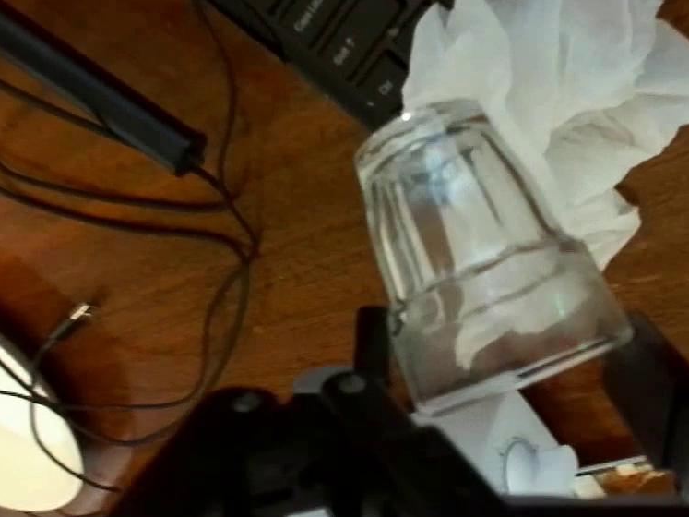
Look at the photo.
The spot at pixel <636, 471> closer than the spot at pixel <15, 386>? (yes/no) yes
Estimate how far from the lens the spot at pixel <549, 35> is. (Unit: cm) 21.4 centimeters
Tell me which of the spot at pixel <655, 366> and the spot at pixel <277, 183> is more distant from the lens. the spot at pixel <277, 183>
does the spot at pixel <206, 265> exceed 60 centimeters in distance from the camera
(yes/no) no
